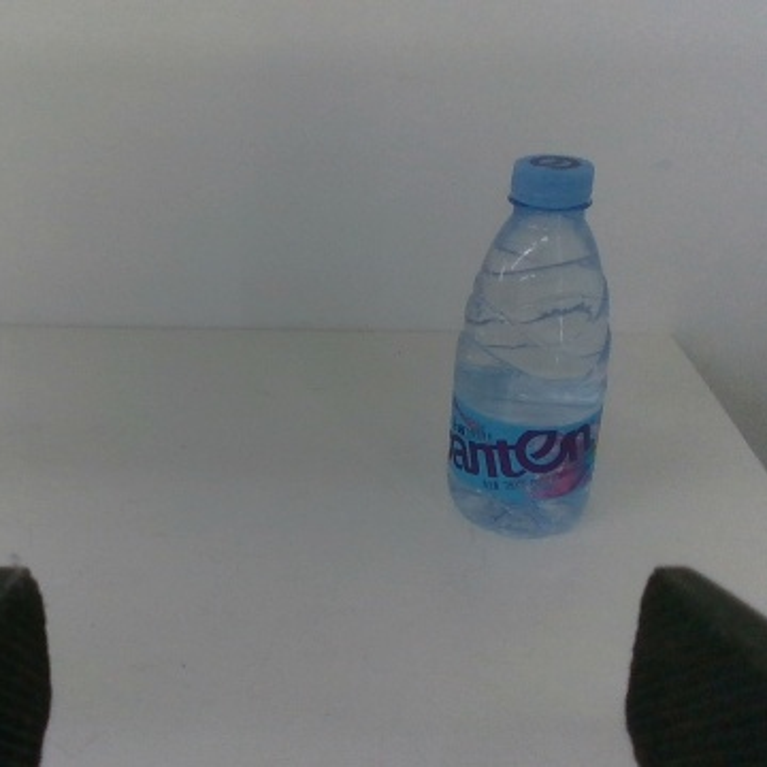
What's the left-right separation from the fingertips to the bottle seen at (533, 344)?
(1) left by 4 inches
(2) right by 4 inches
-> (2) right by 4 inches
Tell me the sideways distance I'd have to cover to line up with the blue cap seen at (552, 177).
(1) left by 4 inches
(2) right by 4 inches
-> (2) right by 4 inches
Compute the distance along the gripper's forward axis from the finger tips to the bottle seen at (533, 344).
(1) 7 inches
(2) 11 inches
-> (2) 11 inches
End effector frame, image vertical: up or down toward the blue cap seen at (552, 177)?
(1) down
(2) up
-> (2) up
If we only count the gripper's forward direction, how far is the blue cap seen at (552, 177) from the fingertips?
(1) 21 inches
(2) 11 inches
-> (2) 11 inches
